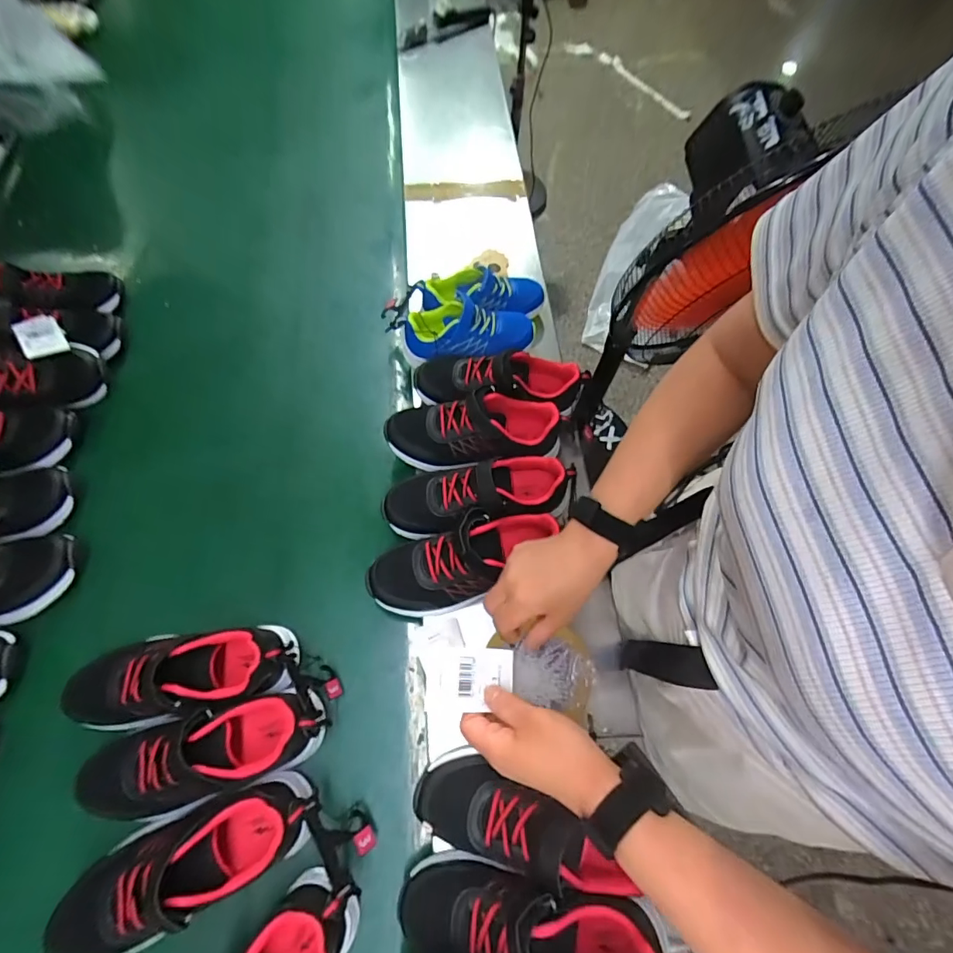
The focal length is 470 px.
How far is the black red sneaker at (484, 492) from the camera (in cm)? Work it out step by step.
Opposite edges: (383, 514), (573, 476)
Physical size across the line of sight ≈ 24.3 cm
Size in pixels = √((573 - 383)² + (514 - 476)²) = 194 px
Distance = focal length × physical size / size in pixels = 470 × 24.3 / 194 = 58.9 cm
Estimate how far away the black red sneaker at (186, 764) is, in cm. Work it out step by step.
Opposite edges: (75, 798), (328, 714)
Physical size across the line of sight ≈ 28.1 cm
Size in pixels = √((328 - 75)² + (798 - 714)²) = 267 px
Distance = focal length × physical size / size in pixels = 470 × 28.1 / 267 = 49.5 cm
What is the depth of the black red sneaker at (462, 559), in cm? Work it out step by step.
Opposite edges: (374, 601), (559, 524)
Physical size across the line of sight ≈ 23.3 cm
Size in pixels = √((559 - 374)² + (601 - 524)²) = 200 px
Distance = focal length × physical size / size in pixels = 470 × 23.3 / 200 = 54.8 cm
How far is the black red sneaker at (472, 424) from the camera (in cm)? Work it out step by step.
Opposite edges: (384, 438), (560, 414)
Physical size across the line of sight ≈ 23.9 cm
Size in pixels = √((560 - 384)² + (438 - 414)²) = 178 px
Distance = focal length × physical size / size in pixels = 470 × 23.9 / 178 = 63.1 cm
